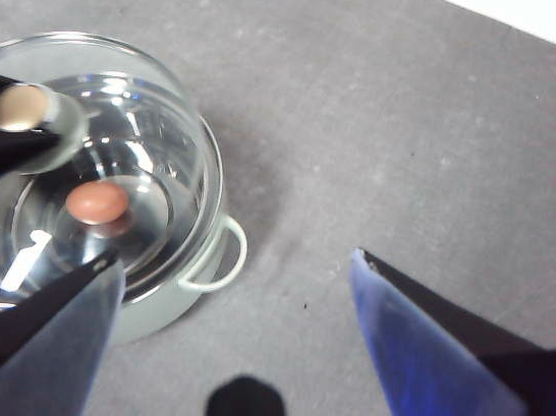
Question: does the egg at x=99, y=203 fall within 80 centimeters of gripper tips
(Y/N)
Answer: Y

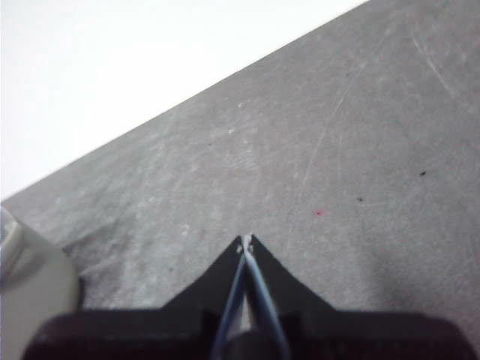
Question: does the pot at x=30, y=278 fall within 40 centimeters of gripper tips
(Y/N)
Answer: Y

